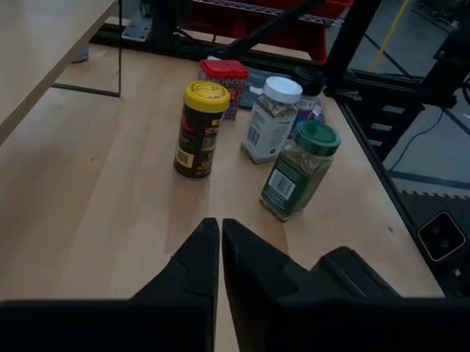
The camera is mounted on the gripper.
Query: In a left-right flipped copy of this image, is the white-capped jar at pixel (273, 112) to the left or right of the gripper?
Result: Left
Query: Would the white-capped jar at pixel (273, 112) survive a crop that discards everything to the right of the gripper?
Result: No
